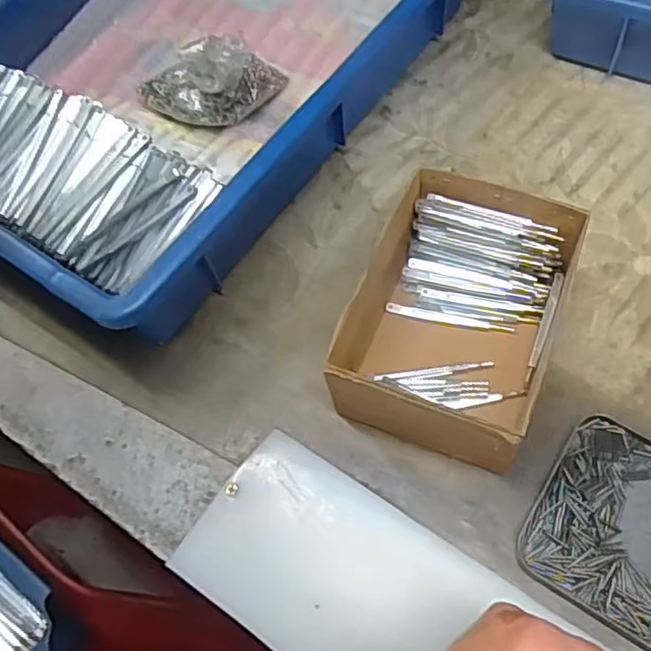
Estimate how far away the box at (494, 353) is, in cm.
38.5
